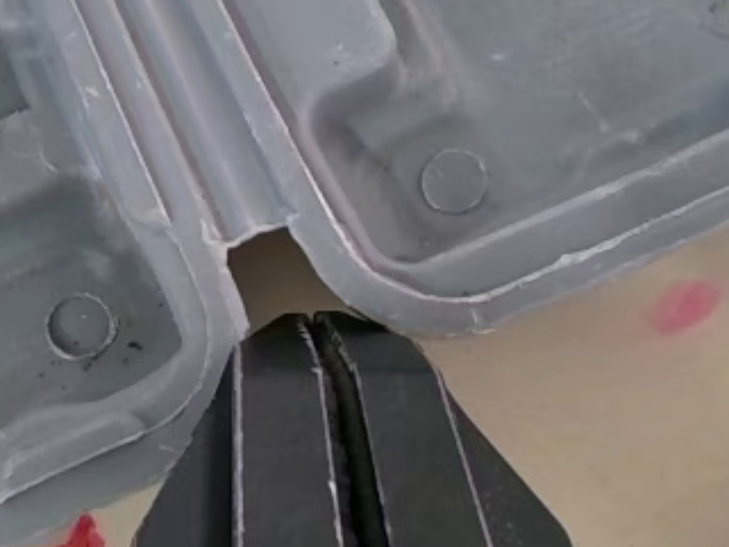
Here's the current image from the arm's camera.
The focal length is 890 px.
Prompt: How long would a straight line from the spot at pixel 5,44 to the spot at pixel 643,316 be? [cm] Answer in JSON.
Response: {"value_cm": 8.2}

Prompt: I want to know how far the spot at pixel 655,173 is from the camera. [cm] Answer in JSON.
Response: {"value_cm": 9.9}

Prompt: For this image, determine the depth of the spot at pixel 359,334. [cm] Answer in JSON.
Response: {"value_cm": 9.2}

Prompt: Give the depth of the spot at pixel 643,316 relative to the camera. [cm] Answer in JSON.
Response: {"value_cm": 11.1}

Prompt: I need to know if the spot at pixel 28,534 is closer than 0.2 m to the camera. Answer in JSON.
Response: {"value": true}

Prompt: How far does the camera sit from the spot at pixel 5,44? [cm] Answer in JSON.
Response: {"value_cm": 10.2}

